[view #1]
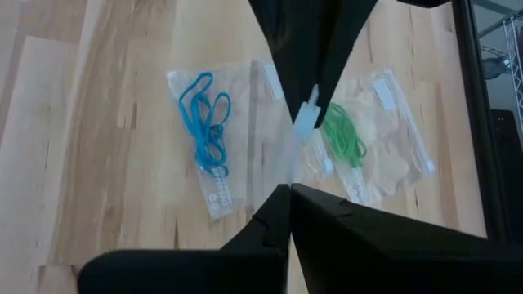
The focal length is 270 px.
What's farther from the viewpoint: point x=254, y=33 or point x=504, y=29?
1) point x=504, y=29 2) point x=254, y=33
1) point x=504, y=29
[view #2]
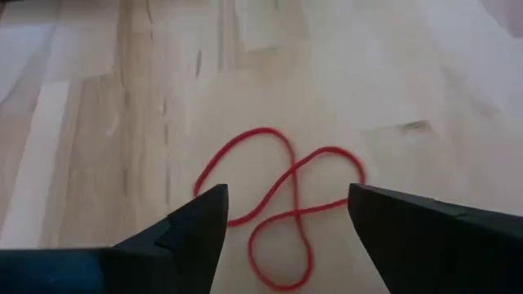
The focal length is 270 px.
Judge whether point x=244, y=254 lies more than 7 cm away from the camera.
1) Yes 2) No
1) Yes
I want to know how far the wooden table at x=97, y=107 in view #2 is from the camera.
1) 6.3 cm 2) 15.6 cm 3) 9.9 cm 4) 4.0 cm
2) 15.6 cm
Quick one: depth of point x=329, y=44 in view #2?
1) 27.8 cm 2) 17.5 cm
2) 17.5 cm
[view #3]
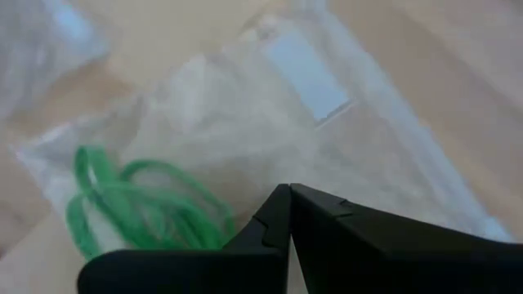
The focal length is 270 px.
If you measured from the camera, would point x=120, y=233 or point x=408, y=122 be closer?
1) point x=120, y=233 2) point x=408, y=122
1) point x=120, y=233
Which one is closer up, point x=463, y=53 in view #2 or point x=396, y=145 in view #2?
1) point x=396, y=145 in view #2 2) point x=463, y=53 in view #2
1) point x=396, y=145 in view #2
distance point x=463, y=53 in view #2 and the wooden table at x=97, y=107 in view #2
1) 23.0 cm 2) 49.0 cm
1) 23.0 cm
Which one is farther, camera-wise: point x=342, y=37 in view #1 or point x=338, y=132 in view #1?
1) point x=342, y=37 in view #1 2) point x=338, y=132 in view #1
2) point x=338, y=132 in view #1
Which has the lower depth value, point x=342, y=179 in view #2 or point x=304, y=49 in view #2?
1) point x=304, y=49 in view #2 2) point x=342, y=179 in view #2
2) point x=342, y=179 in view #2
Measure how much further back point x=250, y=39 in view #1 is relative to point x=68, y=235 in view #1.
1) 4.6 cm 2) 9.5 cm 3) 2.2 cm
2) 9.5 cm
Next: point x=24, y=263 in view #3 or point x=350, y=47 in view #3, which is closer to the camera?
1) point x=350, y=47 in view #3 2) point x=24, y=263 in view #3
2) point x=24, y=263 in view #3
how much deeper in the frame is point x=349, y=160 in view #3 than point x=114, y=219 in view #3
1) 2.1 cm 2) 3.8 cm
1) 2.1 cm
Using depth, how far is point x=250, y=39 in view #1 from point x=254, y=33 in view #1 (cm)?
1.1 cm
